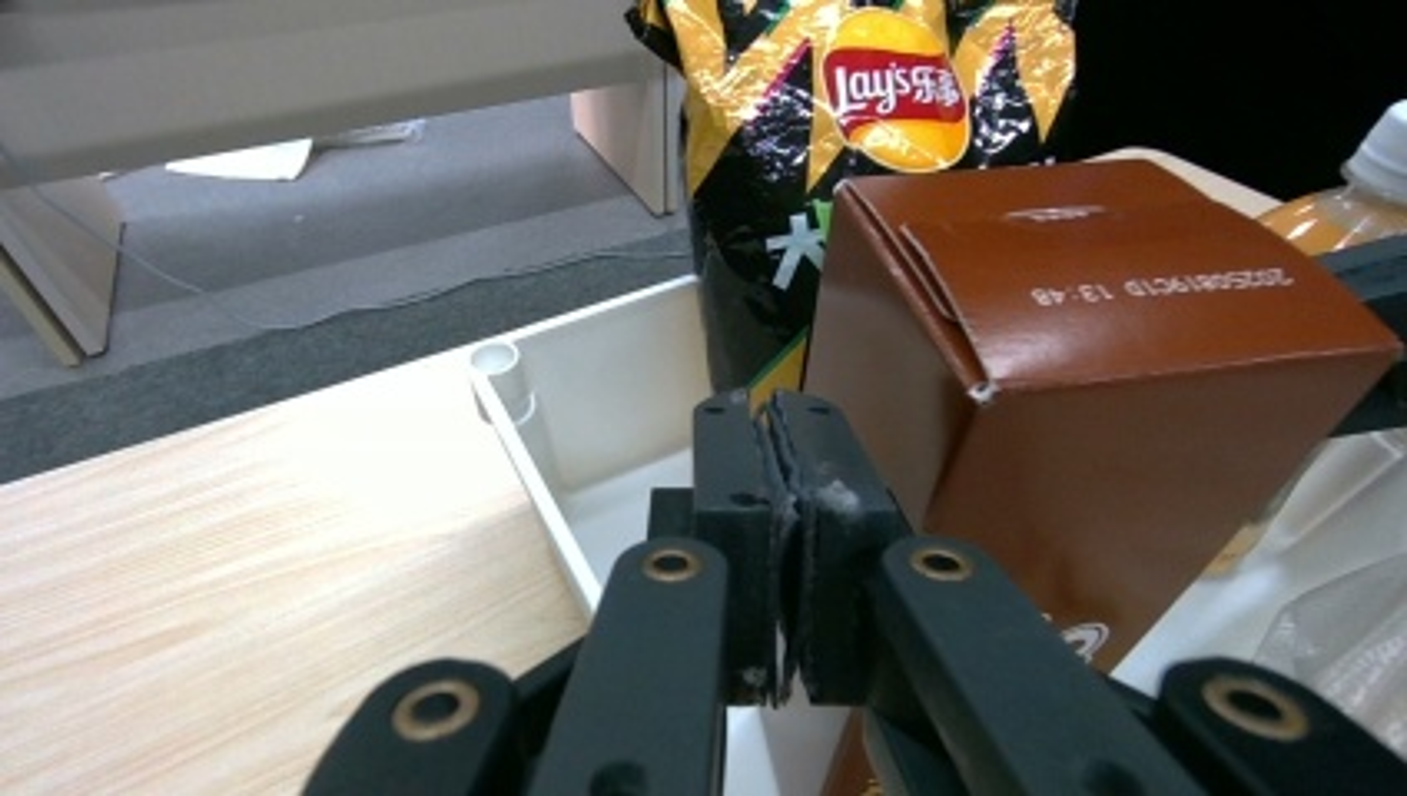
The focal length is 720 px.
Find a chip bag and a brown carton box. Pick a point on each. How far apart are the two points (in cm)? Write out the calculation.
Chip bag: at (837, 91), depth: about 21.5 cm
Brown carton box: at (1093, 359), depth: about 7.8 cm
Difference in the image plane: about 8.8 cm
Depth difference = 21.5 - 7.8 = 13.7 cm
Straight-line distance = sqrt(difference in the image plane^2 + depth difference^2) = sqrt(8.8^2 + 13.7^2) = 16.3 cm
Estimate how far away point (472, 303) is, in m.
1.46
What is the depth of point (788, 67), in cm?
21.1
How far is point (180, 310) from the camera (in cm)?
140.3
